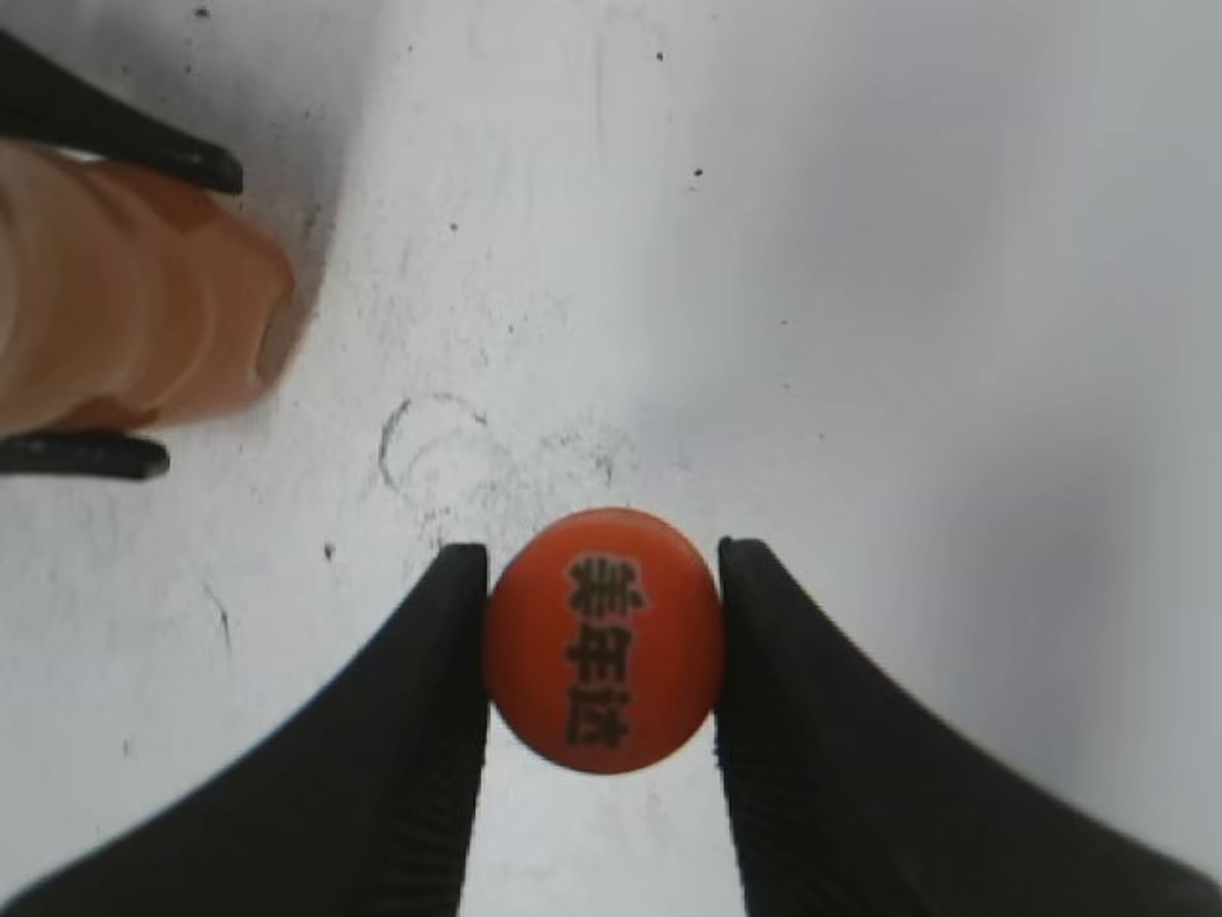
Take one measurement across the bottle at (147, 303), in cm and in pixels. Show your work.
True size ~ 5.1 cm
Opposite edges: (147, 170), (147, 425)
Apparent size = 425 - 170 = 255 px
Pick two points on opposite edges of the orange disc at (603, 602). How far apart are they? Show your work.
True size ~ 3.1 cm
Opposite edges: (603, 509), (603, 772)
Apparent size = 772 - 509 = 263 px
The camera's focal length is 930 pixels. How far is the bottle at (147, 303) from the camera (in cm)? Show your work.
Depth = focal length * true size / apparent size = 930 * 5.1 / 255 = 18.6 cm
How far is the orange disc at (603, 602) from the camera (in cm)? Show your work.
Depth = focal length * true size / apparent size = 930 * 3.1 / 263 = 11.0 cm
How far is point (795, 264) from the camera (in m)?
0.223
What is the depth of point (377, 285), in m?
0.237
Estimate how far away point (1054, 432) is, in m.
0.217
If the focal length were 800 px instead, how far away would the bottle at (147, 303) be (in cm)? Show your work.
Depth = focal length * true size / apparent size = 800 * 5.1 / 255 = 16.0 cm
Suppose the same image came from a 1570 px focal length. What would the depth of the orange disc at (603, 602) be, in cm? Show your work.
Depth = focal length * true size / apparent size = 1570 * 3.1 / 263 = 18.5 cm
